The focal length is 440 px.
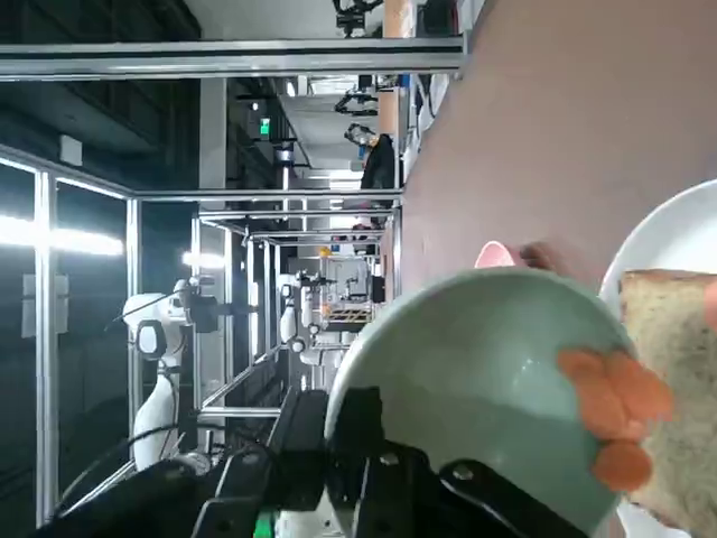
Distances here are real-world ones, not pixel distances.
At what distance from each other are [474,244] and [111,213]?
389.3 cm

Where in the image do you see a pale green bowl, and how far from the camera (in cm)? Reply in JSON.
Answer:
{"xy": [482, 370], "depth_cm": 17.7}

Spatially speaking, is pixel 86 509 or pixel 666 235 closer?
pixel 86 509

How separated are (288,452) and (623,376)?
11.5cm

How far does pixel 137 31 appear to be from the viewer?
3.532 m

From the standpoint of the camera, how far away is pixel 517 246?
1.445 feet

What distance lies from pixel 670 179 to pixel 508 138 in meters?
0.272

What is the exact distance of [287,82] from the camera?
475.3 cm

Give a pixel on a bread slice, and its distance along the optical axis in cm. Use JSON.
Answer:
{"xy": [683, 388], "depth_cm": 17.4}

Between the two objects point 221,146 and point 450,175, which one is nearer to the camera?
point 450,175

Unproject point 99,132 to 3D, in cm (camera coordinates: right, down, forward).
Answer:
(-218.1, -116.9, 356.4)

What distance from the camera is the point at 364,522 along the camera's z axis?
0.262ft

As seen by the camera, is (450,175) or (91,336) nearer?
(450,175)

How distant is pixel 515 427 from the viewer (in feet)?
0.572

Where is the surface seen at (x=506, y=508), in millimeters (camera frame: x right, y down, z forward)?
(29, 48, 87)

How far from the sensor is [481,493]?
91 millimetres

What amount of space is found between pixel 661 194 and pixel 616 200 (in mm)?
40

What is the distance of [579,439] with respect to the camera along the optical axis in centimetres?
16.0

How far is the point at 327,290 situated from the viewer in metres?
4.371
